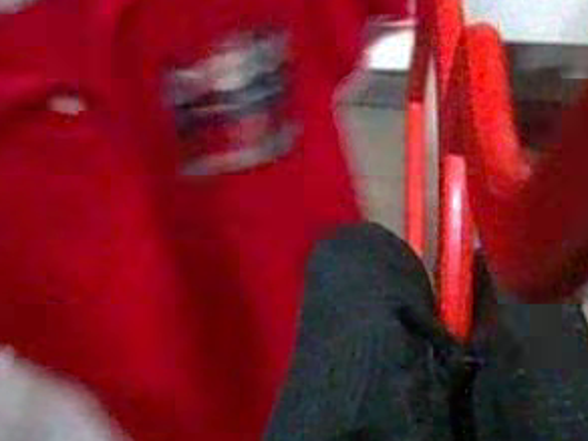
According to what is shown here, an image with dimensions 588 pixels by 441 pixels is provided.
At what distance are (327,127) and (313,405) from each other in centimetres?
45.8

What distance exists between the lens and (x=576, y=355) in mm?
70

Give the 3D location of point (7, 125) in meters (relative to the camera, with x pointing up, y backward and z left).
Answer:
(0.044, -0.382, 0.130)

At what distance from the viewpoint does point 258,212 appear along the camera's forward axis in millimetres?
499

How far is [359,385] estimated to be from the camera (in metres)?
0.064

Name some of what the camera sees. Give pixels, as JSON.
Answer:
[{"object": "thin red hanger", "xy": [446, 156]}]

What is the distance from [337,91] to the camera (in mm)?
519

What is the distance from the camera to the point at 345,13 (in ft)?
1.638

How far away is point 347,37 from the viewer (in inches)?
19.98

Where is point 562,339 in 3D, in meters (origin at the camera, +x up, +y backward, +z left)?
(-0.011, -0.072, -0.024)

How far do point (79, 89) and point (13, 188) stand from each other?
56mm

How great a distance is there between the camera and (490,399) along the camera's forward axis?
0.227ft

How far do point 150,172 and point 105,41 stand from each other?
0.079 m

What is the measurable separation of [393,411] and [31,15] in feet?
1.191

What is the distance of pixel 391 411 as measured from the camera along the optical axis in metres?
0.062
